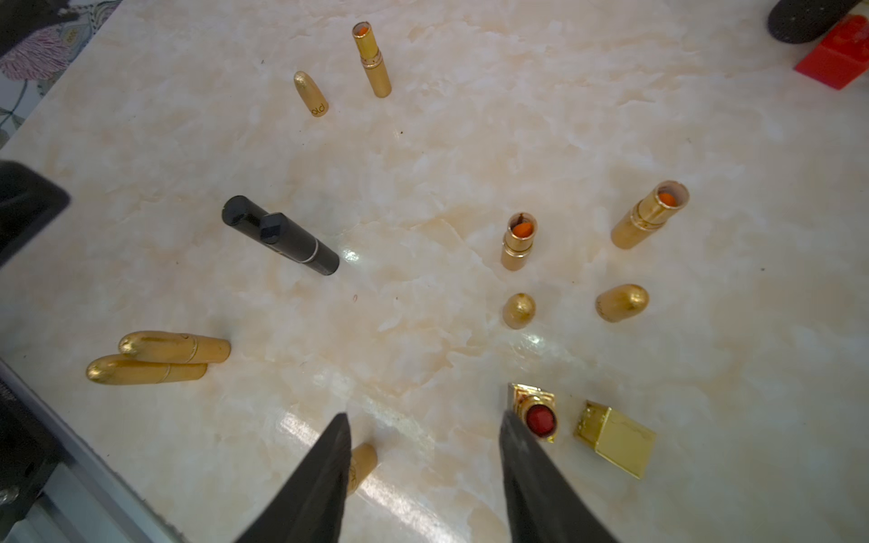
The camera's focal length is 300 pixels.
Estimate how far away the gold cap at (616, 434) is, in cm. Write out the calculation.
Real size ≈ 2.2 cm
Opposite edges: (603, 457), (627, 417)
Apparent size = sqrt((627 - 603)^2 + (457 - 417)^2) = 47 px
Distance from the camera = focal length * real size / apparent size = 300 * 2.2 / 47 = 14.0 cm
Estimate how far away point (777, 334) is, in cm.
18.5
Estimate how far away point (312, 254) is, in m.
0.217
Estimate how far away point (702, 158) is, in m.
0.225
